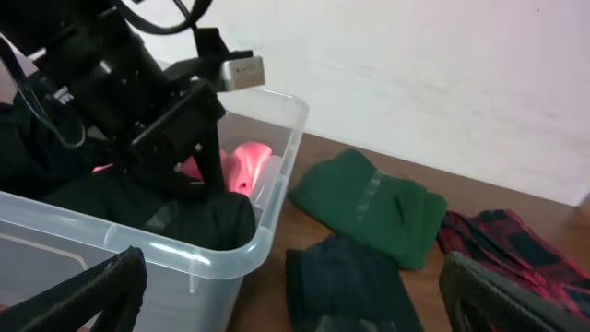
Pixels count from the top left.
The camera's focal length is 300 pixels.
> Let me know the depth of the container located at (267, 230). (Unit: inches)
About 6.3 in.
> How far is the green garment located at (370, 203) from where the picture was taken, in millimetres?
The camera is 361 mm from the green garment located at (370, 203).
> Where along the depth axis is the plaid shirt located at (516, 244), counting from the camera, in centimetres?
38.1 cm, roughly.
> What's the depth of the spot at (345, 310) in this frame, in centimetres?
Around 23.6 cm.
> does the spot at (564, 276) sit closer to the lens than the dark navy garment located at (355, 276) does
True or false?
False
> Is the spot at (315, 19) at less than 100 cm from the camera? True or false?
True
